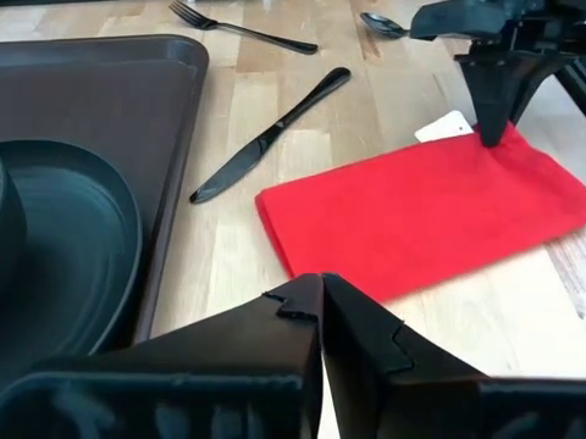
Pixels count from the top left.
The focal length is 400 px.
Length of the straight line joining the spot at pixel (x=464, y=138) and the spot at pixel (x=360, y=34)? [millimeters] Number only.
207
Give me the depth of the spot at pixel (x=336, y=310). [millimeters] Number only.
84
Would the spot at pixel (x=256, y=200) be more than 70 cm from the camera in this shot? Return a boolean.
False
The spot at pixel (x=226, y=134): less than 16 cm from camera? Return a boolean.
False
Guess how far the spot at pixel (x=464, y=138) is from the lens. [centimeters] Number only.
35.1
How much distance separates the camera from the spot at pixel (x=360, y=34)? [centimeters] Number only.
47.7
